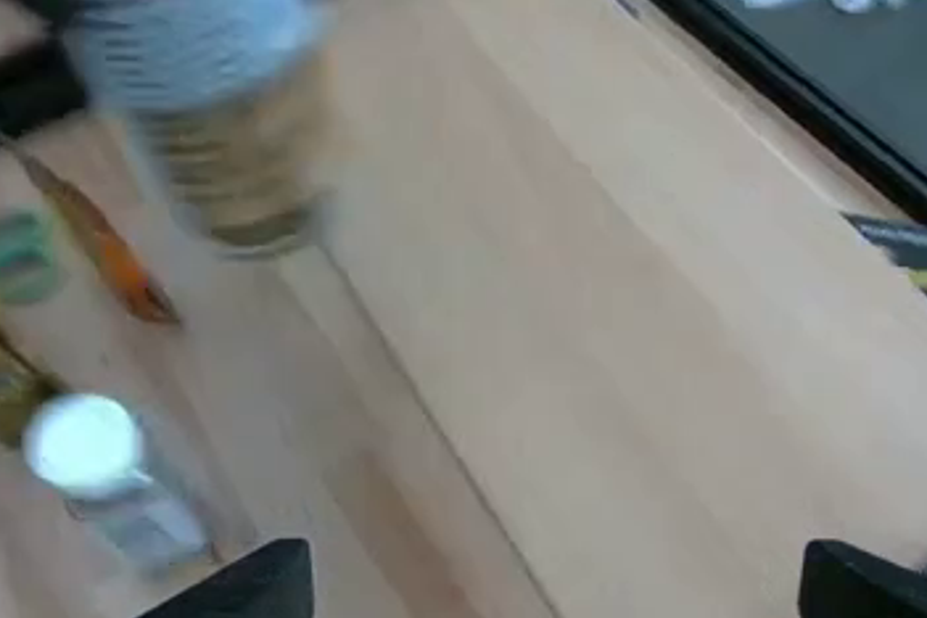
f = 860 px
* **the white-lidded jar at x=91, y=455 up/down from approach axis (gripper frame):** 8.2 cm down
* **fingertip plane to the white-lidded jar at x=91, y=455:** 23.9 cm
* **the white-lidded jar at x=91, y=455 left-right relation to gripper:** Left
